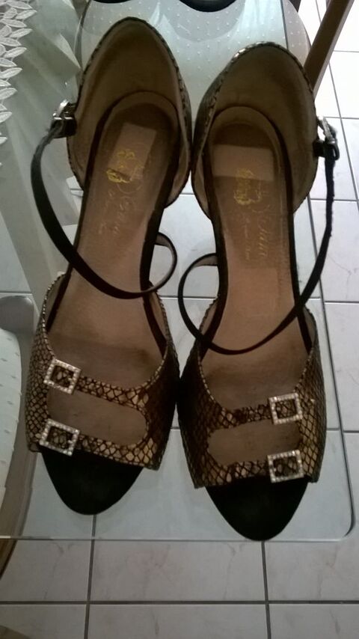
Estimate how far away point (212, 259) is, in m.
0.242
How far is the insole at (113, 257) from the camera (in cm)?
30.6
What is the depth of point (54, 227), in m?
0.246
